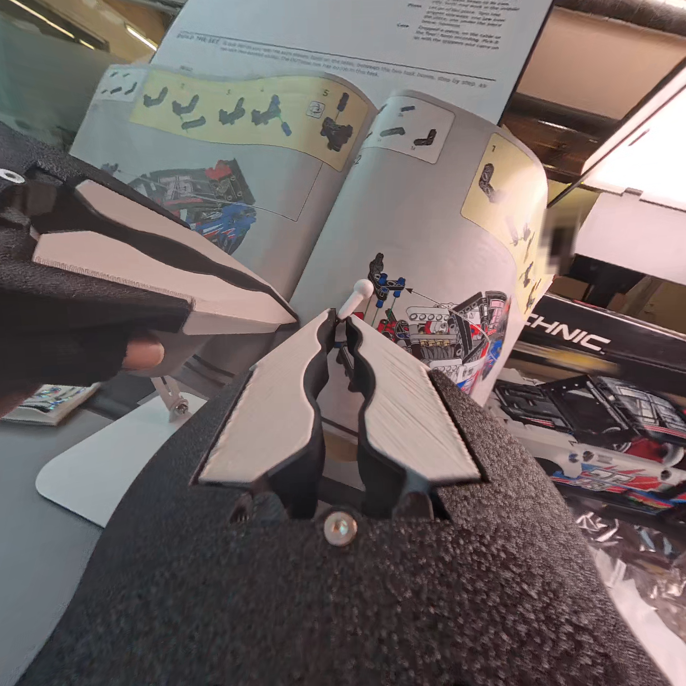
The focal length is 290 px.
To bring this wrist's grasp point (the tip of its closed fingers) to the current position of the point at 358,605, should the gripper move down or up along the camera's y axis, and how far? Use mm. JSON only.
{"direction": "down", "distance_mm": 54}

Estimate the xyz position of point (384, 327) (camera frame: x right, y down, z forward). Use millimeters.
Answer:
(23, -9, 162)

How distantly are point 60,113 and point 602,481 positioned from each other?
604.5 centimetres

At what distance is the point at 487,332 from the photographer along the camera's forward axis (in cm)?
17.1

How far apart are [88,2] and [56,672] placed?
5994mm

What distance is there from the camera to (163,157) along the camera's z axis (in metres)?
0.204

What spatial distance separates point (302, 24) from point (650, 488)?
526 mm

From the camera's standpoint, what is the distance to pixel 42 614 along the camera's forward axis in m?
0.185

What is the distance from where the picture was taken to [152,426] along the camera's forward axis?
329 millimetres

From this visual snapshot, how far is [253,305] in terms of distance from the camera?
0.431 feet

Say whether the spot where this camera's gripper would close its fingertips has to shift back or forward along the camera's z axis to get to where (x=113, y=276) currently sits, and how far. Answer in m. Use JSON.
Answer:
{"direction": "back", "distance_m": 0.063}

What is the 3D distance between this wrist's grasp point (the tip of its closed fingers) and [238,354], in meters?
0.066

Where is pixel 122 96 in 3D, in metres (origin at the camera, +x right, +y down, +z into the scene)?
(-0.173, -0.194, 0.226)

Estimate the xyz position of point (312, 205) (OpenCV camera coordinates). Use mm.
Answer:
(-18, -81, 169)

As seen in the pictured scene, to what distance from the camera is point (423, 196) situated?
0.527ft

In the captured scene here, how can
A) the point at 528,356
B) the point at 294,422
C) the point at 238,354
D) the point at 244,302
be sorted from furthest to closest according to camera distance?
1. the point at 528,356
2. the point at 238,354
3. the point at 244,302
4. the point at 294,422

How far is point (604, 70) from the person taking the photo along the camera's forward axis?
2.338m

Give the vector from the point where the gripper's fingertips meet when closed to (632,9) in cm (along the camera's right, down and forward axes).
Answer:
(186.7, -214.1, 170.5)

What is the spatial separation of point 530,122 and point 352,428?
165.13 inches

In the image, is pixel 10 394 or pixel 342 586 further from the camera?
pixel 10 394

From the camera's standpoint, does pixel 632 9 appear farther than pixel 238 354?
Yes

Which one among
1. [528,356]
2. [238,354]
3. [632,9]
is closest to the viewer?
[238,354]

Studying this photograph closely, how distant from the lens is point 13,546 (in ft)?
0.688

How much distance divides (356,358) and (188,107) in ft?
0.761

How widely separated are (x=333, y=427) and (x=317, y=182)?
143 millimetres

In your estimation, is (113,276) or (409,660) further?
(113,276)

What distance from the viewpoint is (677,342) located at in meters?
0.256
